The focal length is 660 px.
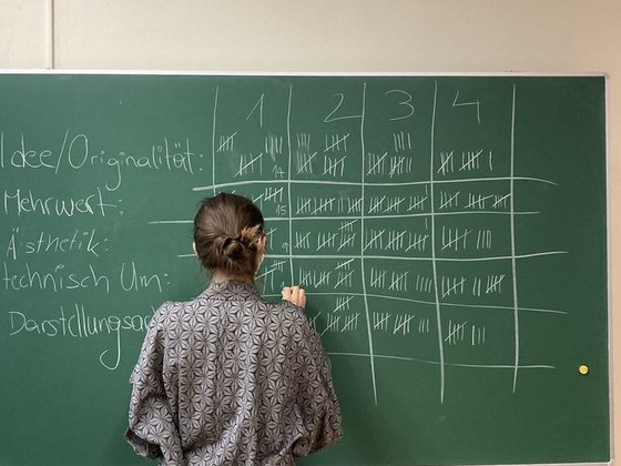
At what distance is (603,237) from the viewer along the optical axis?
8.43ft

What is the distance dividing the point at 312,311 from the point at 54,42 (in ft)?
4.60

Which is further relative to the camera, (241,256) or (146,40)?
(146,40)

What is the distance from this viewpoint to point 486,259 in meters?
2.54

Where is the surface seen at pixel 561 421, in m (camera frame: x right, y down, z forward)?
(0.96, 0.72, 2.54)

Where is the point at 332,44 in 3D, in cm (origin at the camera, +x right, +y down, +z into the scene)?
(8, -73, 257)

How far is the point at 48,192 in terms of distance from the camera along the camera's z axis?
242 cm

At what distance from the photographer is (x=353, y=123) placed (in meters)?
2.51

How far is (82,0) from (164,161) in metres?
0.70

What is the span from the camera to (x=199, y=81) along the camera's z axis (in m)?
2.45

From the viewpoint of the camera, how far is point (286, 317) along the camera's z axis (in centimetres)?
199

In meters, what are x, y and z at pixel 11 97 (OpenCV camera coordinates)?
(-1.10, -0.50, 2.41)

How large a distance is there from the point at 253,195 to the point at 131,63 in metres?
0.69

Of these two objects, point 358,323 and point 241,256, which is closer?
point 241,256

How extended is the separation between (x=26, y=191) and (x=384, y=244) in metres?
1.34

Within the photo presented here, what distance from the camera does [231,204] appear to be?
1964 millimetres

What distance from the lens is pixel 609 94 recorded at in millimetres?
2604

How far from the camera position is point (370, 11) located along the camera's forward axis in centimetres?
258

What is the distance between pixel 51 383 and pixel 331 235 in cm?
117

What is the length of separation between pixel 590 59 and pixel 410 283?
1.16 metres
